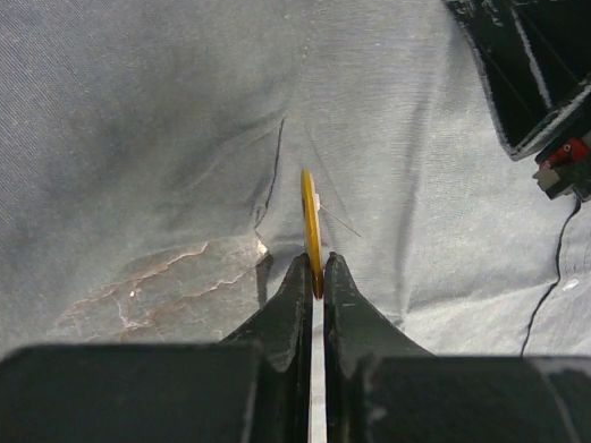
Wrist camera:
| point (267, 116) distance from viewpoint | 7 inches |
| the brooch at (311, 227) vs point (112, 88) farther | point (112, 88) |
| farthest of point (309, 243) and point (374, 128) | point (374, 128) |
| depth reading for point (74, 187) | 7 inches |
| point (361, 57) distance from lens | 7 inches |
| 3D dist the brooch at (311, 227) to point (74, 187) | 4 inches |
